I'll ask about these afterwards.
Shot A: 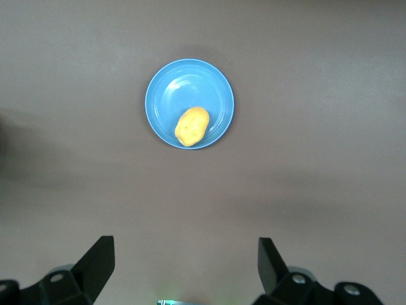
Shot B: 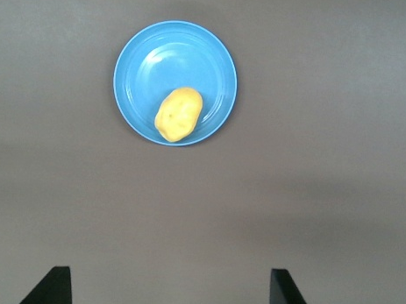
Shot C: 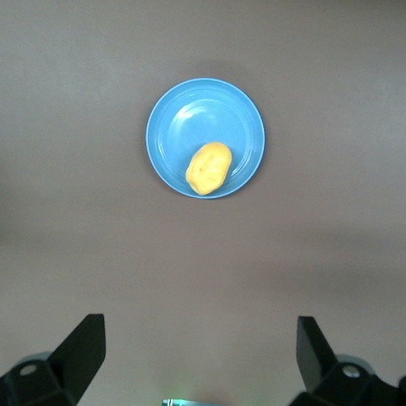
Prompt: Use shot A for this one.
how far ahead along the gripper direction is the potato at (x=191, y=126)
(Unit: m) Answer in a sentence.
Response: Moving straight along its axis, the tool tip reaches the level of the potato at (x=191, y=126) after 0.379 meters.

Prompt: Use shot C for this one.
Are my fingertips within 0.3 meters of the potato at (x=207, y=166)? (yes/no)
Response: No

